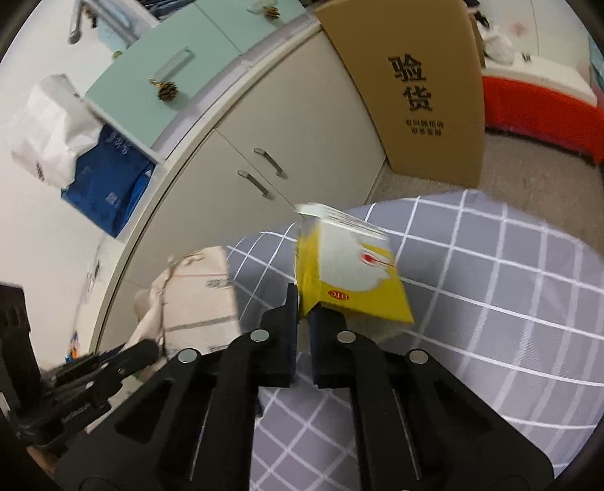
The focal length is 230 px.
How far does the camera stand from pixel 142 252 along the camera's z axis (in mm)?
398

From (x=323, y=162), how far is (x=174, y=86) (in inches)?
19.80

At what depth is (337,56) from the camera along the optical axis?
62.7 centimetres

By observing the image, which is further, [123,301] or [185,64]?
[185,64]

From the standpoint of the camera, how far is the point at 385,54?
0.520m

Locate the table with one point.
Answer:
[509, 302]

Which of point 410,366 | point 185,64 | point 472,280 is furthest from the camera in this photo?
point 185,64

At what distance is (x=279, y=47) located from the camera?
55.6 cm

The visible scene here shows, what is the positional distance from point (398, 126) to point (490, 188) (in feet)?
1.630

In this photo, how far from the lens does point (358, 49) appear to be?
0.552m

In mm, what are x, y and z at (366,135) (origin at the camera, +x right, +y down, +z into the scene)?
(257, -398, 872)

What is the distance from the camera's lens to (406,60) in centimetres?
50.6

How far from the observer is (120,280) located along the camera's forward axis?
37.0 centimetres

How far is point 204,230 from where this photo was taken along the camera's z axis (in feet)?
1.626

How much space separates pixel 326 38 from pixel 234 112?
451 millimetres

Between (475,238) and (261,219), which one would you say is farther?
(261,219)

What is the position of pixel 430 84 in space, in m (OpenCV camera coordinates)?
(0.395, -0.464, 0.536)

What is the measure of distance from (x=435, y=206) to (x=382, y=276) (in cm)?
9.1
